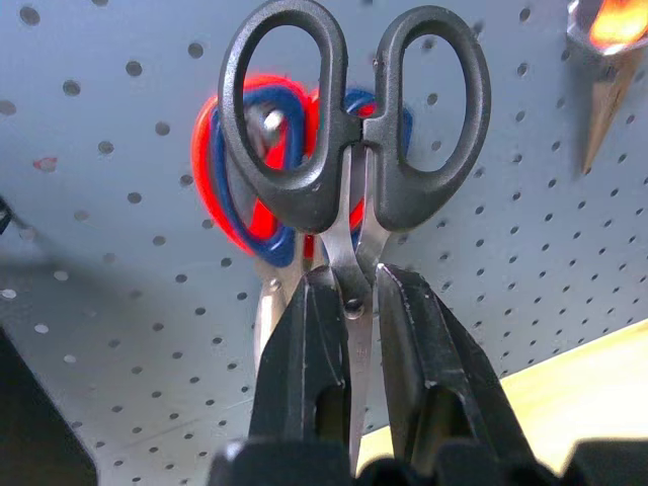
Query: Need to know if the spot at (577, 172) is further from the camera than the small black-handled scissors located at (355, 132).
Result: Yes.
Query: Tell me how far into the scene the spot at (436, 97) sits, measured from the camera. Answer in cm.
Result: 19.1 cm.
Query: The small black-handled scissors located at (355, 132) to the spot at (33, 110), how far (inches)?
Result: 5.4 in or so.
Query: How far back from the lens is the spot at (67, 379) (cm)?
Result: 22.9 cm or so.
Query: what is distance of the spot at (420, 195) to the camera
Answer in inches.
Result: Estimated at 3.9 in.
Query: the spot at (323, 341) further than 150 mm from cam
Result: No.
